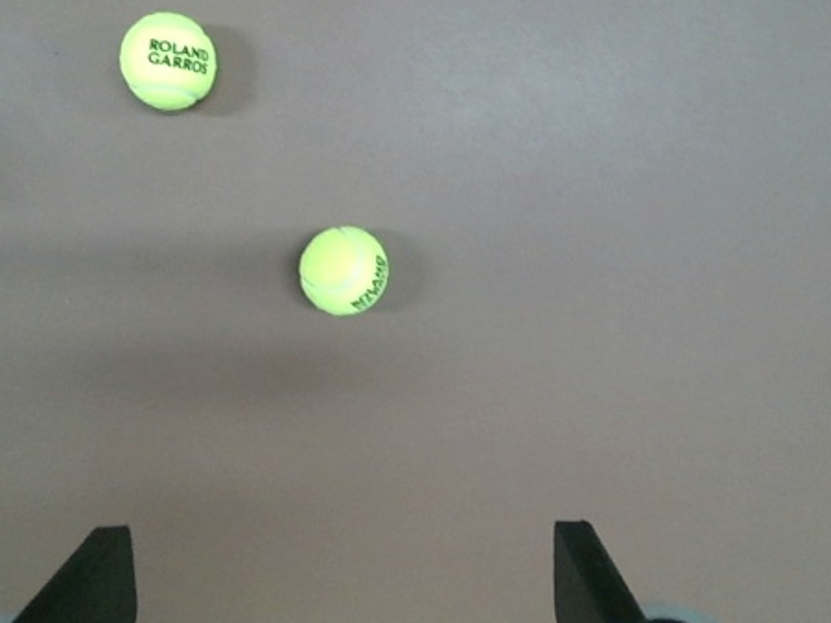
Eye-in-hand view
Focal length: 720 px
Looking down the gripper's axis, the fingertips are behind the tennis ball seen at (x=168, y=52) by 14 inches.
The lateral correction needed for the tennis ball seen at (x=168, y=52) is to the left.
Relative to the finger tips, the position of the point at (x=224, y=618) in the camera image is lower.
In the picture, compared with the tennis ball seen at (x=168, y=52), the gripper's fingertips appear lower.
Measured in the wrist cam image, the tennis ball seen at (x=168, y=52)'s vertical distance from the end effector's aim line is 7 inches up.
